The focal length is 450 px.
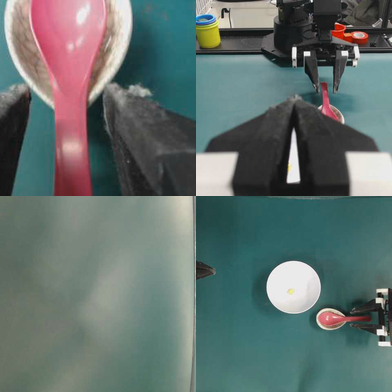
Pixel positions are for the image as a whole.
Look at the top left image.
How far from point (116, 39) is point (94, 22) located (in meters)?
0.017

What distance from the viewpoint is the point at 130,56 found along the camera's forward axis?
243 millimetres

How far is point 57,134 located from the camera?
173 mm

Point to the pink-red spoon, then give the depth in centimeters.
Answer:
(70, 47), 22.1 centimeters

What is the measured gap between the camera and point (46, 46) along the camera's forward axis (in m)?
0.220

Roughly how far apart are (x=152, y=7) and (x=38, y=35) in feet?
0.252

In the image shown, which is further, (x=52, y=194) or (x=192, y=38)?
(x=192, y=38)

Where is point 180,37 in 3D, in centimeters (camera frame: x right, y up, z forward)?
(4.6, 3.4, 25.3)

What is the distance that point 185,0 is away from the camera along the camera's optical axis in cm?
26.8

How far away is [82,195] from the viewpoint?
15.3 cm

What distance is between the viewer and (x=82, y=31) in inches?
8.95

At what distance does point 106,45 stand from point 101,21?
1.3 cm

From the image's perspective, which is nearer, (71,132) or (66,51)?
(71,132)

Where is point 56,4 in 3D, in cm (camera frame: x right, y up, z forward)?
(-2.2, 5.0, 23.5)

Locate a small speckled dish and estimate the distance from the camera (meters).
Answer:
[119,27], 0.223 meters

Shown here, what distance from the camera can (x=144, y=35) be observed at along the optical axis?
252mm

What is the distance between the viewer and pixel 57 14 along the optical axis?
0.764 feet

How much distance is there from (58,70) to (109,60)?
2.5cm

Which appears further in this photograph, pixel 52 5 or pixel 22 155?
pixel 52 5
